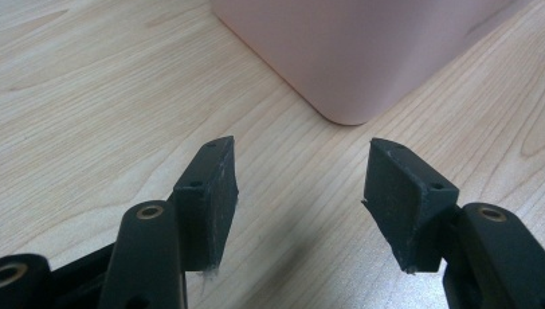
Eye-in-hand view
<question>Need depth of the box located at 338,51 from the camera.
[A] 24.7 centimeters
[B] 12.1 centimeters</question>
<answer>B</answer>
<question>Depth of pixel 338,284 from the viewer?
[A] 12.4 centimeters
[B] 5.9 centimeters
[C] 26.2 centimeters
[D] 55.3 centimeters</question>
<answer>A</answer>
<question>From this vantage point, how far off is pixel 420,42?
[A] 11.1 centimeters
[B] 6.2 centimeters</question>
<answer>A</answer>
